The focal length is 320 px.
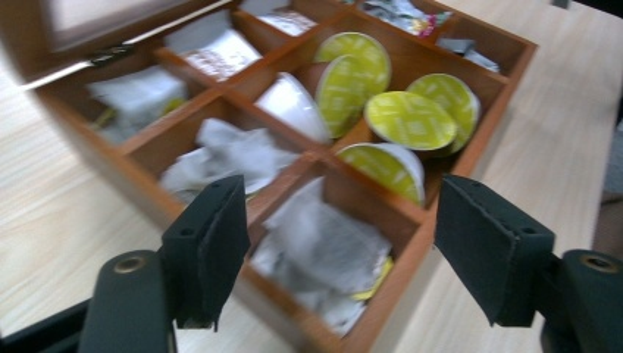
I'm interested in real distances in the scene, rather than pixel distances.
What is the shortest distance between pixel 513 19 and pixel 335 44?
285 mm

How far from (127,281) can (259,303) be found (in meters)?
0.084

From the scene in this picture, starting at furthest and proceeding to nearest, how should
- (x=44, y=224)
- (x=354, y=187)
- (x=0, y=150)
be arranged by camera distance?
1. (x=0, y=150)
2. (x=44, y=224)
3. (x=354, y=187)

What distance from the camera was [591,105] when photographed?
0.284 meters

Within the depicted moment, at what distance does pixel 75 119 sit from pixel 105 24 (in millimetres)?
50

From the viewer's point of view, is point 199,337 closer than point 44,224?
Yes

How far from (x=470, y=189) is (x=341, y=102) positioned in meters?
0.139

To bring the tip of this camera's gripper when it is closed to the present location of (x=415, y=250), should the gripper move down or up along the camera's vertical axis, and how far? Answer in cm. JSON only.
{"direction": "down", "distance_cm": 2.2}

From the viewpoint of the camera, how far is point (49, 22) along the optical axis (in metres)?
0.132

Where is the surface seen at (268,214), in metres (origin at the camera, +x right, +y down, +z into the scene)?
(-0.019, 0.016, 0.136)

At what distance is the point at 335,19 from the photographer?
8.87 inches

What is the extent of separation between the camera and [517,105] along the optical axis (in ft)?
0.899

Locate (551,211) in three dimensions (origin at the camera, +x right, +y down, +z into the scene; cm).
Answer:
(16.0, 2.3, 21.0)

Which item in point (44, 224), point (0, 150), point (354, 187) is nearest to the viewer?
point (354, 187)

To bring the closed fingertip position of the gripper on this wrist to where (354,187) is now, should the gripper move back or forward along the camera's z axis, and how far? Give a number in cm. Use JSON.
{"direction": "forward", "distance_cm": 3.3}

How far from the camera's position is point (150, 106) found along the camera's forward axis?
16.7cm

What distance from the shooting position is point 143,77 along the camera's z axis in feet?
0.595

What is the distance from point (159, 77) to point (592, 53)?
427 millimetres

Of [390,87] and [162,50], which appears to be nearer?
[162,50]

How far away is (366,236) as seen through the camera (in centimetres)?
15.0

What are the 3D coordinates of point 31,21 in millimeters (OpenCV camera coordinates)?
(-112, -62, 127)

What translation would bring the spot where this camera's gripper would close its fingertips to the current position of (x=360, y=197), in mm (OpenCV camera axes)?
(13, 2, 34)

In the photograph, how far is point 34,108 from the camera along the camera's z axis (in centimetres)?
21.8

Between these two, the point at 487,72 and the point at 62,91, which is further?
the point at 487,72

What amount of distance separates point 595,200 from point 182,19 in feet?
0.990

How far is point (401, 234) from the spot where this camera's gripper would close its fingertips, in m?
0.048

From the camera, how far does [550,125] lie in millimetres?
262
